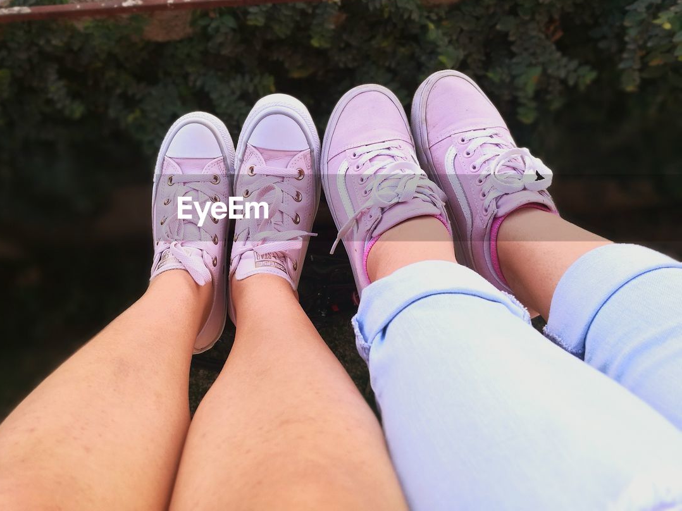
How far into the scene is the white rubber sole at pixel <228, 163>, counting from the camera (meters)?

Approximately 0.611 metres.

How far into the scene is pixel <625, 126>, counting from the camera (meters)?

Approximately 0.672 metres.

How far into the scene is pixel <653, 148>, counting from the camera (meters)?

Approximately 0.677 metres.

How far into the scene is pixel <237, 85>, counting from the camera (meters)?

Approximately 0.619 metres.

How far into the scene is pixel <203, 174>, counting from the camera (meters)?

Approximately 0.595 metres.

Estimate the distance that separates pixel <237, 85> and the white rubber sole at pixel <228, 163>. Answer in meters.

Approximately 0.085 metres.

